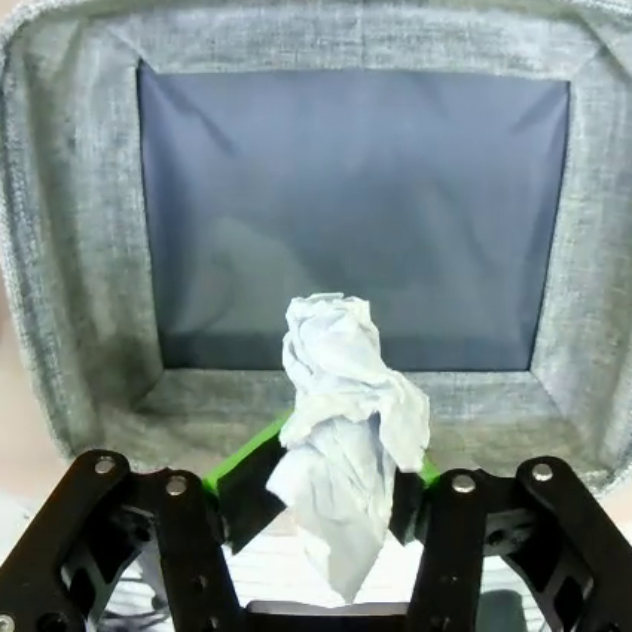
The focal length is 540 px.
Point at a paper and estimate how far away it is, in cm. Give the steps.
Pixel: (359, 424)
Edges: (282, 440), (422, 456)
Size in pixels = √((422 - 282)² + (456 - 440)²) = 141 px
Real size ≈ 3.1 cm
Depth = focal length × real size / size in pixels = 540 × 3.1 / 141 = 11.9 cm
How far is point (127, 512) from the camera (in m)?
0.10
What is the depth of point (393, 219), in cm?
25.6
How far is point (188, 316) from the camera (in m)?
0.28
